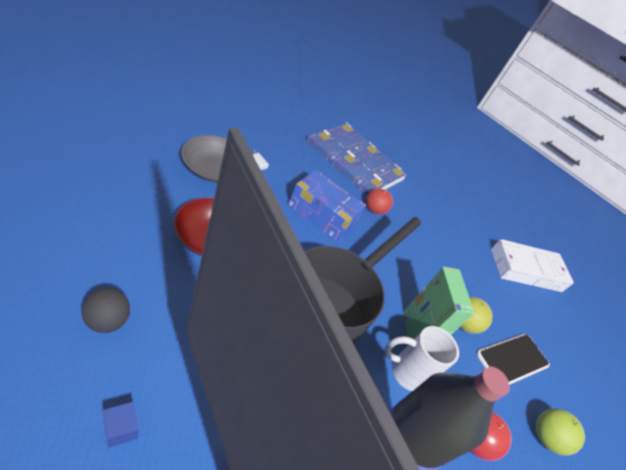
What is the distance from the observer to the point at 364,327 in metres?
0.72

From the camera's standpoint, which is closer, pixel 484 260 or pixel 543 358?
pixel 543 358

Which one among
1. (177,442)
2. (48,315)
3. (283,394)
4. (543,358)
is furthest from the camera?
(543,358)

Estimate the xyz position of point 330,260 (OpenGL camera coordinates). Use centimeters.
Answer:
(3.3, -4.9, -83.3)

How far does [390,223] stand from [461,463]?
20.73 inches

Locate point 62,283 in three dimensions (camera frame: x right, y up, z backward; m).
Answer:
(-0.400, -0.077, -0.699)

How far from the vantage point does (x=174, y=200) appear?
2.907 feet

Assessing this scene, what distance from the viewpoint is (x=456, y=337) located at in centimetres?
88.4

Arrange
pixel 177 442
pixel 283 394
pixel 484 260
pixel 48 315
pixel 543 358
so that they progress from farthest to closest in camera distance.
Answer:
pixel 484 260
pixel 543 358
pixel 48 315
pixel 177 442
pixel 283 394

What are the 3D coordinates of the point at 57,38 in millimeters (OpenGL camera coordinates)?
(-651, 499, -1115)

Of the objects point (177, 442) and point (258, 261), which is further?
point (177, 442)

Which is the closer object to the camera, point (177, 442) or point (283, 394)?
point (283, 394)

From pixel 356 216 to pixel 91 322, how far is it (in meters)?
0.55

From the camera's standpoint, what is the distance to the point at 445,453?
1.604 feet

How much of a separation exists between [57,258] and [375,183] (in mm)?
712

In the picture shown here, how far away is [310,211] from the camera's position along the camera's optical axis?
95.1 centimetres

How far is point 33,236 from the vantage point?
2.416 ft

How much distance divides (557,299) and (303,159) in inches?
27.92

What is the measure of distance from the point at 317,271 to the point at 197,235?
0.24m

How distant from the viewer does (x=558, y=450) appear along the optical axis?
746 mm

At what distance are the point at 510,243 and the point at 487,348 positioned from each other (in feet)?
1.05

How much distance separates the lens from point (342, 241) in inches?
37.84

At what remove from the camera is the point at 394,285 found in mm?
924
